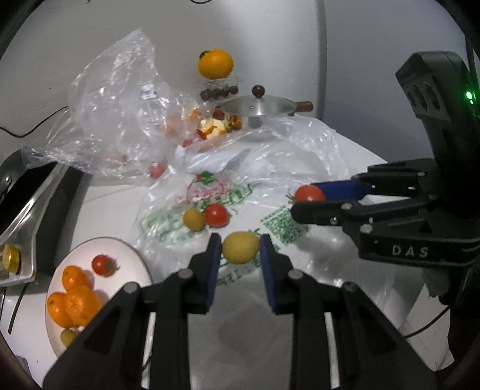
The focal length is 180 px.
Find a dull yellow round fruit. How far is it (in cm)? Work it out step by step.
Position in the image: (240, 247)
Edges: (240, 231), (240, 264)
Apparent size = 264 - 231 = 33 px
Actual size ≈ 2.2 cm
Distance from the camera = focal length × actual size / apparent size = 180 × 2.2 / 33 = 12.0 cm
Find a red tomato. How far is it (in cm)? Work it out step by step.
Position in the image: (217, 217)
Edges: (213, 203), (219, 227)
Apparent size = √((219 - 213)² + (227 - 203)²) = 25 px
Actual size ≈ 2.8 cm
Distance from the camera = focal length × actual size / apparent size = 180 × 2.8 / 25 = 20.2 cm
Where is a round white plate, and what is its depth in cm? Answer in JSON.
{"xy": [132, 270], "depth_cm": 15.8}
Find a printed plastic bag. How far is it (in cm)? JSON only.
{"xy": [124, 125], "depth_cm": 23.9}
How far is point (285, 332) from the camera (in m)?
0.121
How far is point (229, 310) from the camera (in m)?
0.142
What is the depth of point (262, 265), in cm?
10.1
